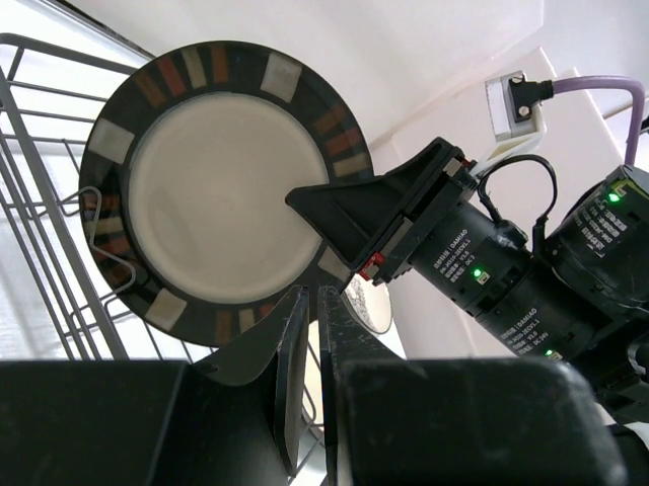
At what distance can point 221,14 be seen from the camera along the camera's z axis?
548mm

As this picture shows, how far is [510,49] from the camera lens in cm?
86.5

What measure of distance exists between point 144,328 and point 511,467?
0.40 m

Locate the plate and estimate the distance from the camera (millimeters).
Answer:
(213,192), 289 millimeters

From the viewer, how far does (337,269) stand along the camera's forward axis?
10.99 inches

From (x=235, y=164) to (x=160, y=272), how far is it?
0.10 meters

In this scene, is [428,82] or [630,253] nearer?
[630,253]

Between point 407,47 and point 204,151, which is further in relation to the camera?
point 407,47

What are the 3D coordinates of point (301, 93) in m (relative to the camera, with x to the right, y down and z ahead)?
(-0.018, -0.108, 0.275)

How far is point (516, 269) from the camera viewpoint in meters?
0.23

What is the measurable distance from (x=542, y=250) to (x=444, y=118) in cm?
79.1

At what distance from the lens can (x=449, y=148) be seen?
0.23 m

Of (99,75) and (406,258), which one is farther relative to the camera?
(99,75)

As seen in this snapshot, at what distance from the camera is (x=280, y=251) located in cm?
28.9

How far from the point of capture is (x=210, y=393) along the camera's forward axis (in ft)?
0.14

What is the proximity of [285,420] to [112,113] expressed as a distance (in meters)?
0.27

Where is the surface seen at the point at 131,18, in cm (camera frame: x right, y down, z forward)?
(-25.6, -30.1, 51.3)

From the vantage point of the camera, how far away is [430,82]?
863mm
